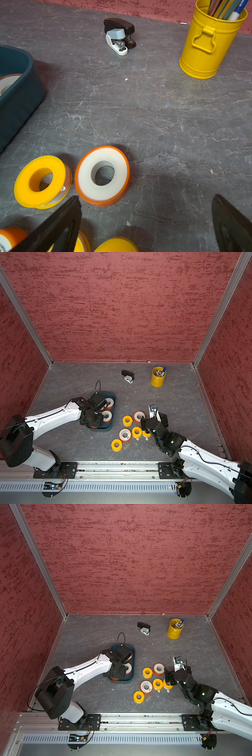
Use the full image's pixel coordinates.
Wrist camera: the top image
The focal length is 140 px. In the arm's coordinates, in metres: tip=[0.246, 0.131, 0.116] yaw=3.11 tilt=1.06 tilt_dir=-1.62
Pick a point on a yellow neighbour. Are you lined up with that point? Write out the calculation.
Yellow neighbour: pixel (42, 181)
Spot straight below the gripper: (142, 215)
Error right in the picture ≈ -0.140 m
Error up in the picture ≈ 0.037 m
Picture right, in the arm's axes = (cos(yaw), sin(yaw)) = (cos(3.11), sin(3.11)) = (-1.000, 0.032)
Picture up, in the arm's axes = (-sin(yaw), cos(yaw)) = (-0.032, -1.000)
Move = error right · picture right + error up · picture up = -0.140 · (-1.000, 0.032) + 0.037 · (-0.032, -1.000) = (0.139, -0.041) m
New position = tip + move = (0.246, 0.131) + (0.139, -0.041) = (0.385, 0.090) m
Distance to move = √(0.139² + (-0.041)²) = 0.145 m
Lined up (within 0.02 m)? 0.145 ≥ 0.02, so no
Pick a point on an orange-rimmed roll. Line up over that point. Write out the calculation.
Orange-rimmed roll: pixel (102, 176)
Spot straight below the gripper: (142, 215)
Error right in the picture ≈ -0.059 m
Error up in the picture ≈ 0.045 m
Picture right, in the arm's axes = (cos(yaw), sin(yaw)) = (cos(3.11), sin(3.11)) = (-1.000, 0.032)
Picture up, in the arm's axes = (-sin(yaw), cos(yaw)) = (-0.032, -1.000)
Move = error right · picture right + error up · picture up = -0.059 · (-1.000, 0.032) + 0.045 · (-0.032, -1.000) = (0.058, -0.047) m
New position = tip + move = (0.246, 0.131) + (0.058, -0.047) = (0.304, 0.084) m
Distance to move = √(0.058² + (-0.047)²) = 0.075 m
Lined up to begin with (within 0.02 m)? 0.075 ≥ 0.02, so no
